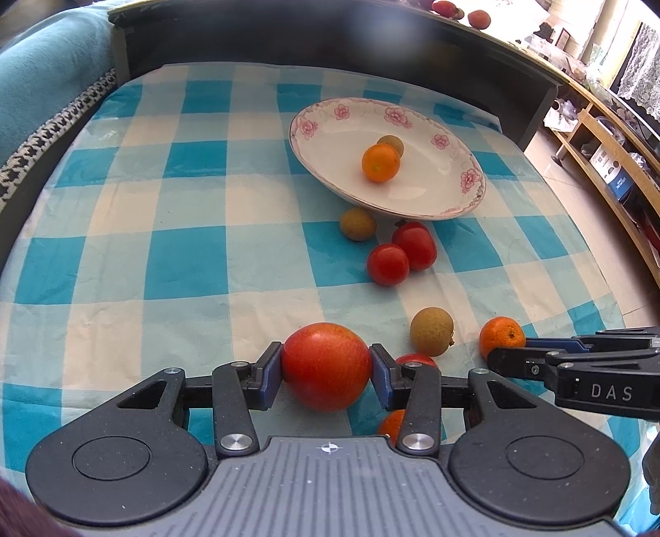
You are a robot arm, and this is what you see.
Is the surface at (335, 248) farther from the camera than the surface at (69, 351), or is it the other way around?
surface at (335, 248)

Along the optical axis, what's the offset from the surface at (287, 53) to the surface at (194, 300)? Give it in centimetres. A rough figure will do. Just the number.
-11

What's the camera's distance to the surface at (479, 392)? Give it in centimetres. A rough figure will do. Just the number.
8

